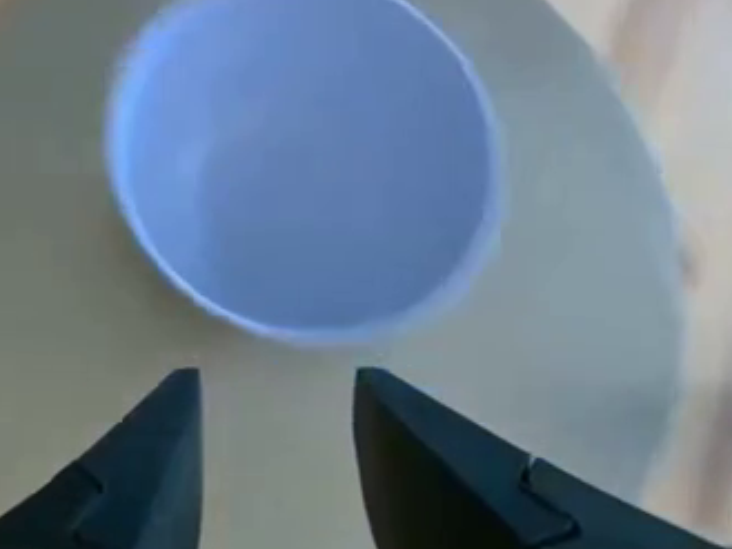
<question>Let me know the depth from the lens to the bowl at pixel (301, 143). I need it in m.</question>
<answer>approx. 0.335 m</answer>
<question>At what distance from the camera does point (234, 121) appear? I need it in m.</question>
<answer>approx. 0.323 m</answer>
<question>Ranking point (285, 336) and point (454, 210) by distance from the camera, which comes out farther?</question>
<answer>point (454, 210)</answer>
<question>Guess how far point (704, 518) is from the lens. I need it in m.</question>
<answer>approx. 0.373 m</answer>
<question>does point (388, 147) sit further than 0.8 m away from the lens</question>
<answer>no</answer>
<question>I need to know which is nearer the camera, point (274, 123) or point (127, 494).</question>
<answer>point (127, 494)</answer>
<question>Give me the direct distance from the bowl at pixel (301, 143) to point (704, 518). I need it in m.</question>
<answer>approx. 0.258 m</answer>
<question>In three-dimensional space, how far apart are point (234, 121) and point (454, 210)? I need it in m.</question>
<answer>approx. 0.105 m</answer>
